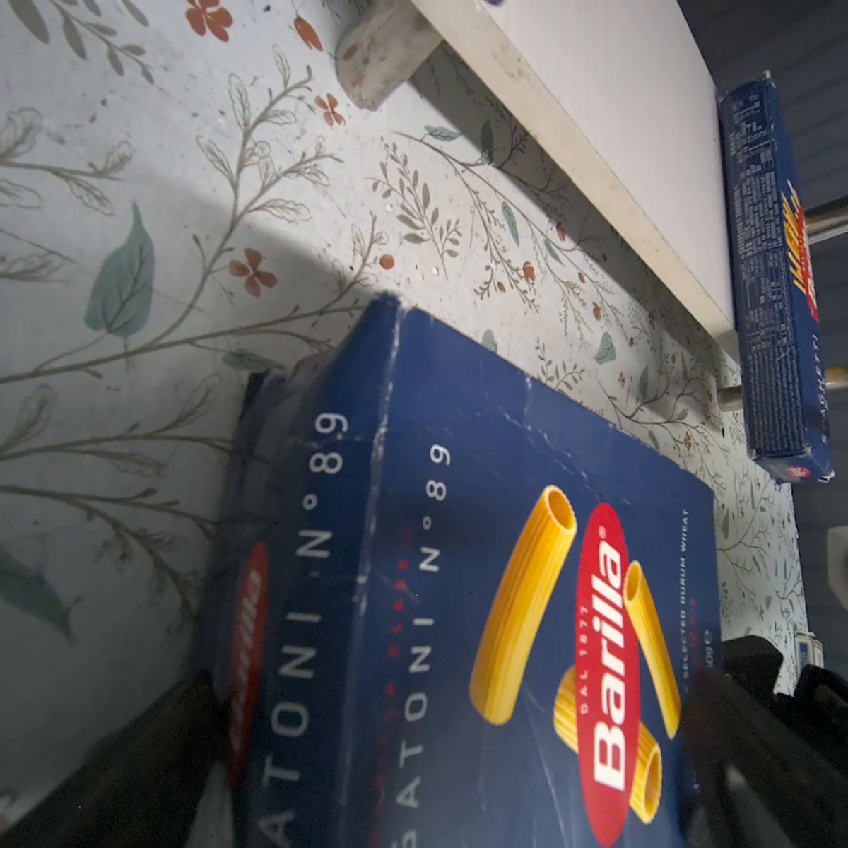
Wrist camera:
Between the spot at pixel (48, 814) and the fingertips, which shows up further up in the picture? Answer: The fingertips
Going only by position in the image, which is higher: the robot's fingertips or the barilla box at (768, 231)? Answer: The barilla box at (768, 231)
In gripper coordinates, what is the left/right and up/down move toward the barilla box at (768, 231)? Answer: Right: 21.6 cm / up: 5.3 cm
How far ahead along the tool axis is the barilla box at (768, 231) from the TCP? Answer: Around 27.4 cm
